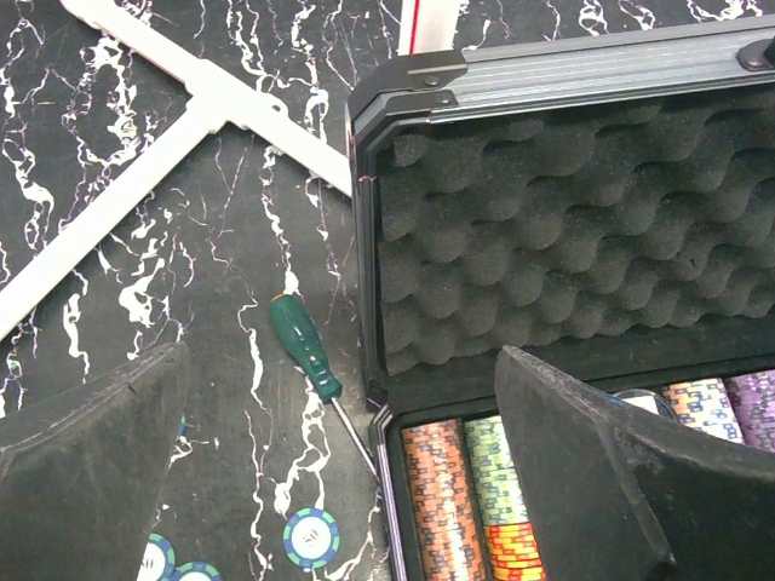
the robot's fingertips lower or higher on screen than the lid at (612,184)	Lower
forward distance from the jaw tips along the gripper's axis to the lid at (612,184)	112 mm
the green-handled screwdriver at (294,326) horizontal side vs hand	Left
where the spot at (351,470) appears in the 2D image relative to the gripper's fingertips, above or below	Below
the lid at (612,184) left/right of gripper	Right
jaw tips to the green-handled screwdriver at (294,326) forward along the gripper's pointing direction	152 mm
